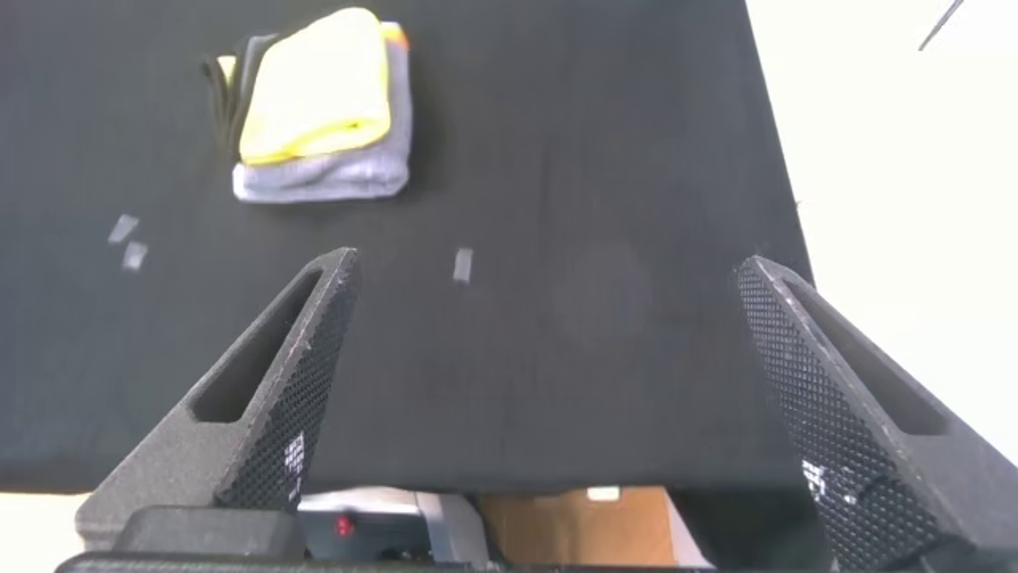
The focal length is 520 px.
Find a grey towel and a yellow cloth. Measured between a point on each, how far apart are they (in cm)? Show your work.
Grey towel: at (358, 174), depth ≈ 46.7 cm
Yellow cloth: at (320, 94), depth ≈ 43.7 cm
Gap across the image ≈ 6.6 cm
Depth gap = 46.7 - 43.7 = 3.0 cm
Distance = √(gap across the image² + depth gap²) = √(6.6² + 3.0²) = 7.2 cm
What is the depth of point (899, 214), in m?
0.43
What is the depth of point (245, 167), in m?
0.47
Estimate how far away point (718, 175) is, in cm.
46.9
